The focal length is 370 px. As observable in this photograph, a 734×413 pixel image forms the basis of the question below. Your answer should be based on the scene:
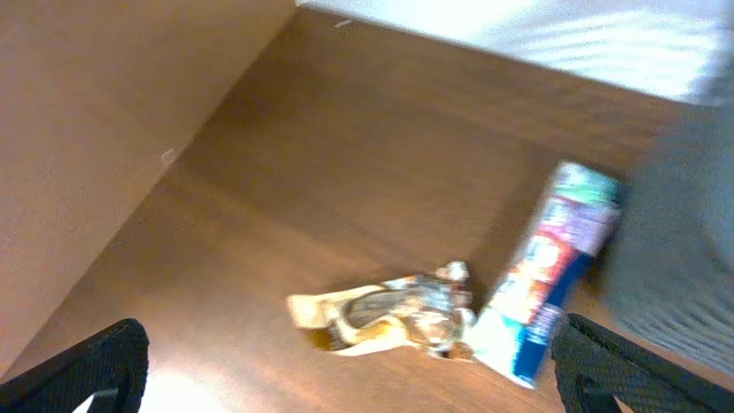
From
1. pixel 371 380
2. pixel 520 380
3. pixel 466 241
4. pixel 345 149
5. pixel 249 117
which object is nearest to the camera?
pixel 520 380

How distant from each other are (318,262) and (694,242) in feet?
1.309

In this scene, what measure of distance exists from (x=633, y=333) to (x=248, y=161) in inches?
22.55

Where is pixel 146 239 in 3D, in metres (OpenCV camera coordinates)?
(-0.343, 0.048, 0.573)

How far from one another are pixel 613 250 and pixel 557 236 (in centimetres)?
9.3

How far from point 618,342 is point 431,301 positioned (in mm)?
368

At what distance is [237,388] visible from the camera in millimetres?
461

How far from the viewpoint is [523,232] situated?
1.628 ft

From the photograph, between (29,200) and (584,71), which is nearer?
(29,200)

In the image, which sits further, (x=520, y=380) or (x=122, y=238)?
(x=122, y=238)

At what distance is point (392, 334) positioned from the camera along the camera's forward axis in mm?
412

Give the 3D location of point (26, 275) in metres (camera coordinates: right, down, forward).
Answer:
(-0.453, 0.090, 0.490)

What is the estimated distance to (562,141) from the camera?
1.796 ft

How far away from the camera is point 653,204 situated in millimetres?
358

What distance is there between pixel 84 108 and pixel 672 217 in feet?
2.158

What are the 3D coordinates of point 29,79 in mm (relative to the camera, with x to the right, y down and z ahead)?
(-381, -144, 415)

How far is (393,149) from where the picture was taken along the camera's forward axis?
581mm

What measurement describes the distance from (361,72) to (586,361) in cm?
64.2

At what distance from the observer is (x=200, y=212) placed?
0.581 metres

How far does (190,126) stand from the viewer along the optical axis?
639 mm

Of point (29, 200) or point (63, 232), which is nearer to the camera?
point (29, 200)

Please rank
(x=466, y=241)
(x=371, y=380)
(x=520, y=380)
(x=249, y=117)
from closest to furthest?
1. (x=520, y=380)
2. (x=371, y=380)
3. (x=466, y=241)
4. (x=249, y=117)

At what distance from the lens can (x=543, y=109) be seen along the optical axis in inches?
22.67
